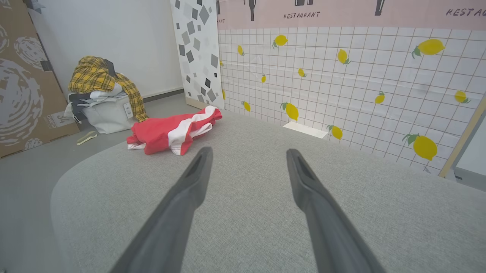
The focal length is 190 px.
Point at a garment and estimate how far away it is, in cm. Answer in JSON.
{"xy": [161, 134], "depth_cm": 39.5}
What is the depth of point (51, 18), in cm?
124.3
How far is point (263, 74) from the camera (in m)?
1.087
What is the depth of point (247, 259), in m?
0.222
